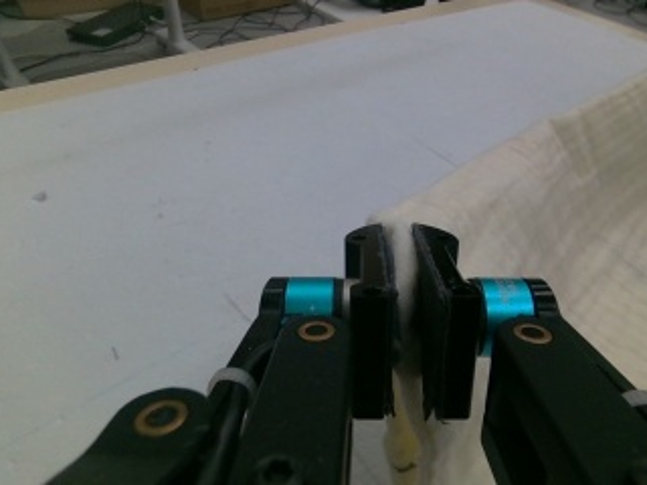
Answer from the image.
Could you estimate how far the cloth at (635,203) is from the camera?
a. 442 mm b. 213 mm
b
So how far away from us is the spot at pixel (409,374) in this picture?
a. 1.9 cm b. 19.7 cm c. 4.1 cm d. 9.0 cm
d
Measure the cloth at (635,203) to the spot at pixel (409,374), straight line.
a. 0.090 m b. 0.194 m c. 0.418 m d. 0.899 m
b
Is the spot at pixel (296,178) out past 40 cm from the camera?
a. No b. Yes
a
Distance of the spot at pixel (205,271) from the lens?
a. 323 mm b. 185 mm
b
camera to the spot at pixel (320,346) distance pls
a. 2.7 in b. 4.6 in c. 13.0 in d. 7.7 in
a
